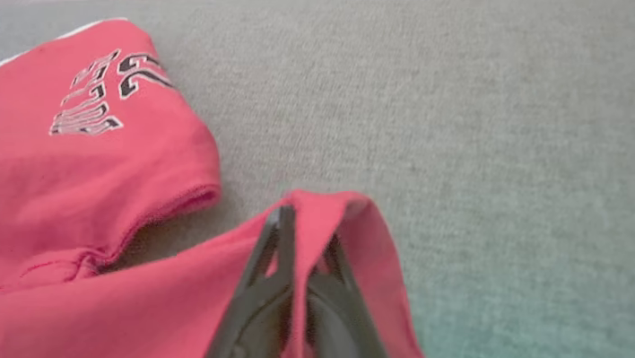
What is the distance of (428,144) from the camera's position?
0.159 meters

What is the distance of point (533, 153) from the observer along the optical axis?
14.9 cm

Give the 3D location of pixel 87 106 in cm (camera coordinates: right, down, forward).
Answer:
(-9.4, -3.0, 17.5)

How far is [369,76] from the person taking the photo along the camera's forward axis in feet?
0.617

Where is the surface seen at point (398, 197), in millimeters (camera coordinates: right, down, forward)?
(26, 6, 147)

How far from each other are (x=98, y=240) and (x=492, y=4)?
0.657ft

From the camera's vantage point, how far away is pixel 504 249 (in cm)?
13.0

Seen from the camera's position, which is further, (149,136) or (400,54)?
(400,54)

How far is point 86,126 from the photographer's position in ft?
0.542

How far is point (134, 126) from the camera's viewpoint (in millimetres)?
159

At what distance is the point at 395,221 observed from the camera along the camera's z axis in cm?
14.2

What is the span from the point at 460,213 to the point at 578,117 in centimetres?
5.8

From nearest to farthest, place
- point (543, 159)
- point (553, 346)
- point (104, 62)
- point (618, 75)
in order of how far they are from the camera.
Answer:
point (553, 346)
point (543, 159)
point (618, 75)
point (104, 62)

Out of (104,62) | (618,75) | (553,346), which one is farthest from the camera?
(104,62)

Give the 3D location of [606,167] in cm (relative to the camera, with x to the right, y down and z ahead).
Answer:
(9.0, -0.4, 14.2)

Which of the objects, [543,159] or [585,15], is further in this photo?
[585,15]

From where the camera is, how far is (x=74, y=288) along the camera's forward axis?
124mm

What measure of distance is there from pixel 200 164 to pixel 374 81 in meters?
0.083

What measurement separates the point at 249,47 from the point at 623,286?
175 mm

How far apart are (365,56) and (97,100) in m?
0.115

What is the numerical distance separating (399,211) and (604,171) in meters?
0.064

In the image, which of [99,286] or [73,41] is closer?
[99,286]

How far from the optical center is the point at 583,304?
11.8 centimetres
